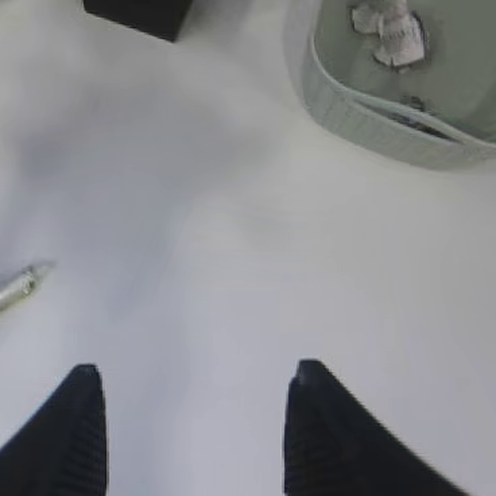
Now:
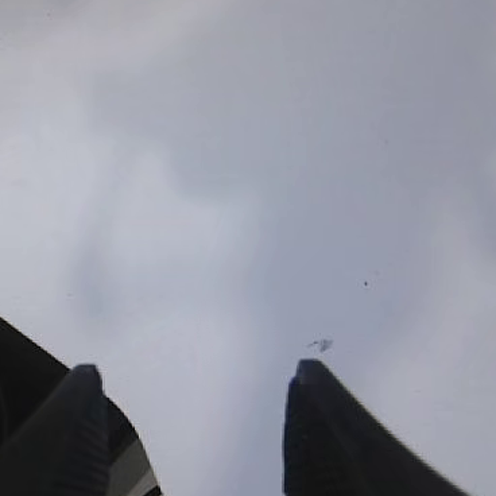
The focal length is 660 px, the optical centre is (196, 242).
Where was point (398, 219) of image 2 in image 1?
[171, 478]
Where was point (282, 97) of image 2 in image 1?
hidden
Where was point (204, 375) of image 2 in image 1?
out of view
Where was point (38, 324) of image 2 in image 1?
out of view
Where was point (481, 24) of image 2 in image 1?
[188, 354]
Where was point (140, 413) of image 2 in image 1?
out of view
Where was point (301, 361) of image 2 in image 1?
on the gripper
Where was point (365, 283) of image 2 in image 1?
out of view
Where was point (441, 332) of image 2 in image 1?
out of view
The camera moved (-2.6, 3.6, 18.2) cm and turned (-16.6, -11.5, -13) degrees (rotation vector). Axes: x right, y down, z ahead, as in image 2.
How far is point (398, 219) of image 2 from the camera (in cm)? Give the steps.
In image 1: (171, 478)
Lens distortion: small
Without the rotation = (171, 478) rotated by (16.6, 11.5, 13) degrees = (273, 283)
Disparity in x = 273 - 398 = -125 px
Pixels from centre = 273 - 196 = 77 px
Depth = (focal length * move right - pixels from centre * move ahead) / disparity = (660 * (-2.6) - 77 * 18.2) / (-125) = (-1716 - 1401.4) / (-125) = -3117.4 / (-125) = 24.9 cm
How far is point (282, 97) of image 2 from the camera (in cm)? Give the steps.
In image 1: hidden, so can't triangulate
Estimated depth ≈ 26.1 cm
